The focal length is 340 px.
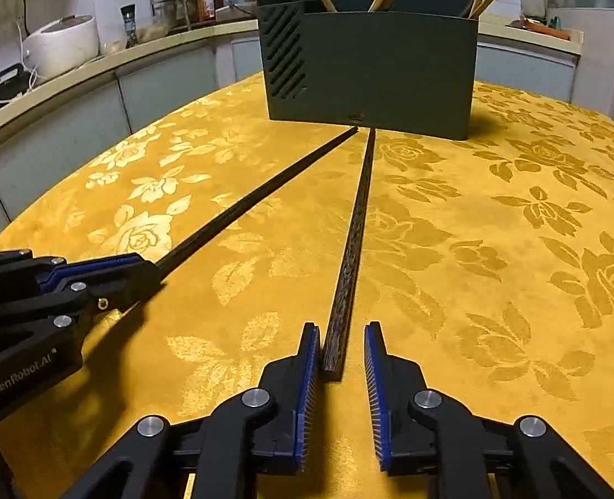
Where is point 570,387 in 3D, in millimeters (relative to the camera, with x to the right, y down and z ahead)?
(102, 55, 96)

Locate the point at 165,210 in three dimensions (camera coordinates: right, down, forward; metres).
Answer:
(-0.100, -0.028, 0.226)

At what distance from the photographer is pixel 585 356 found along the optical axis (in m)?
0.104

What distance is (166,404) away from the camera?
114 mm

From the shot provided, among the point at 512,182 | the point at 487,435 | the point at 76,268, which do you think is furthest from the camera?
the point at 512,182

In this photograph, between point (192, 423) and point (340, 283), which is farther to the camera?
point (340, 283)

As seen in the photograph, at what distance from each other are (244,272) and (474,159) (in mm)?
200

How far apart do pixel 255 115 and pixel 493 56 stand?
2.581 ft

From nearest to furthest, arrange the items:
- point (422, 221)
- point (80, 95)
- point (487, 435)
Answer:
1. point (487, 435)
2. point (422, 221)
3. point (80, 95)

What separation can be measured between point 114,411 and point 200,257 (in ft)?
0.310

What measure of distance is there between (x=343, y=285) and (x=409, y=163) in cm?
13.6

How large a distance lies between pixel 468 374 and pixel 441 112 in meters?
0.235

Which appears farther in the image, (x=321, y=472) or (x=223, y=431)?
(x=321, y=472)

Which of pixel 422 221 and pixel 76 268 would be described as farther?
pixel 422 221

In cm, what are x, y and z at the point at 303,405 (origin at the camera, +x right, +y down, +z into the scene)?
(-0.1, 3.8, 7.7)

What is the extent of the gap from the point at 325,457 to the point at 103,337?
4.61 inches

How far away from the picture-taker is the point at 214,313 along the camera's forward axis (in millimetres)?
150

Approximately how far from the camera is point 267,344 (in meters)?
0.134

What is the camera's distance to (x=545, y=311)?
127 millimetres

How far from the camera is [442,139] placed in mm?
280

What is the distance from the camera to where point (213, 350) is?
134 mm

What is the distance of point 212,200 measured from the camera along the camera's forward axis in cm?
22.8

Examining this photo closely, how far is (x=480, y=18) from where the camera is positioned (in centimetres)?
103.1
